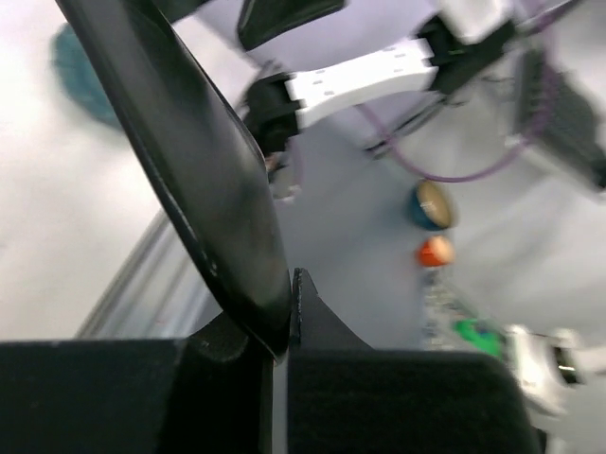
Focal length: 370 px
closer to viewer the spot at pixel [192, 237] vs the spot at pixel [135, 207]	the spot at pixel [192, 237]
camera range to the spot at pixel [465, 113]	86.8 centimetres
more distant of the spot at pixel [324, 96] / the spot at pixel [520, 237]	the spot at pixel [520, 237]
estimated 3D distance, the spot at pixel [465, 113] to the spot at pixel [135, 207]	75.8 centimetres
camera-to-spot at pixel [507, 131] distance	54.1 centimetres
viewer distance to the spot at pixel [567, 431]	94.0 centimetres
